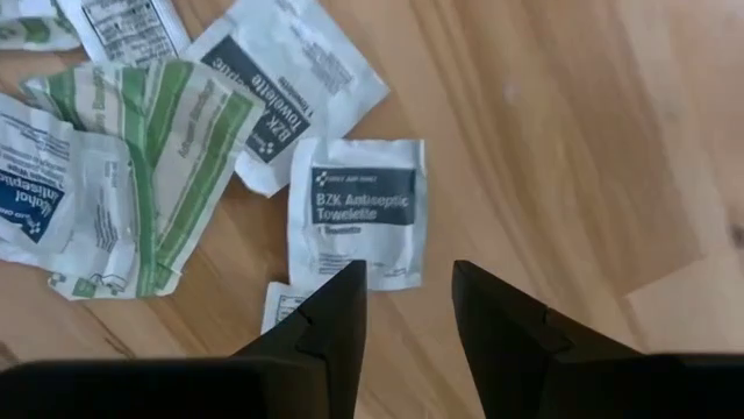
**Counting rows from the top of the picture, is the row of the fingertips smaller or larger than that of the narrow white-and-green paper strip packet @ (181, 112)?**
larger

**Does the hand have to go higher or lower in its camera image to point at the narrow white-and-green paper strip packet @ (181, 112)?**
up

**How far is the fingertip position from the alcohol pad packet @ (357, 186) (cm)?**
about 4.0 cm

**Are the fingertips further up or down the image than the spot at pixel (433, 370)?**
up

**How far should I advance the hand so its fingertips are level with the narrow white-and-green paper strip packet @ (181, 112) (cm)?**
about 2.6 cm

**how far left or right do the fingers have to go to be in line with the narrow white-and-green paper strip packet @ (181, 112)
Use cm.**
7.4 cm left

